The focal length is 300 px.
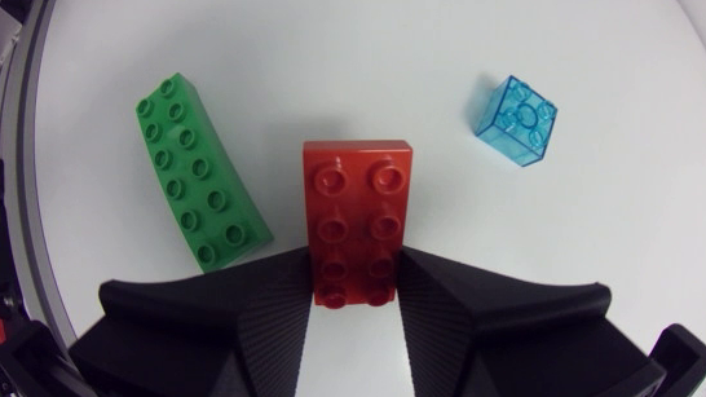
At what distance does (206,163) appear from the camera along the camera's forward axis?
110 mm

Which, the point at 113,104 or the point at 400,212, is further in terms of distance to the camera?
the point at 113,104

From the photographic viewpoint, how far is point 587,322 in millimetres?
38

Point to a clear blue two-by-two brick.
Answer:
(517, 119)

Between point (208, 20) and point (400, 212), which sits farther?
point (208, 20)

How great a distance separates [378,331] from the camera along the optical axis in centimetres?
12.6

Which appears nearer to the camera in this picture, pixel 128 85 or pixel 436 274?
pixel 436 274

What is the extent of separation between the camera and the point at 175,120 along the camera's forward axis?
113mm

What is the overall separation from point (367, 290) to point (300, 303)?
0.027 metres

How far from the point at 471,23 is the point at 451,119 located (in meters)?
0.066

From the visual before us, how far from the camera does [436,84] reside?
136 millimetres

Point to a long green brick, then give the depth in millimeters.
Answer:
(201, 173), 113 millimeters

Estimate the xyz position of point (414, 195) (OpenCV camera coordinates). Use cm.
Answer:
(2.8, -0.1, 13.1)

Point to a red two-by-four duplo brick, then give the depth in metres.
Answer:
(358,210), 0.091 metres

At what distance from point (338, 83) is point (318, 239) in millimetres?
81

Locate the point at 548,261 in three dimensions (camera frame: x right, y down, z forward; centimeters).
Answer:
(10.2, 3.6, 12.8)

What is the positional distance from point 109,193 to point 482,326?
0.625ft

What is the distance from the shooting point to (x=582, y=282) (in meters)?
0.126

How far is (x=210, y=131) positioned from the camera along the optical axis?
12.3cm

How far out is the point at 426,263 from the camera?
0.261 ft
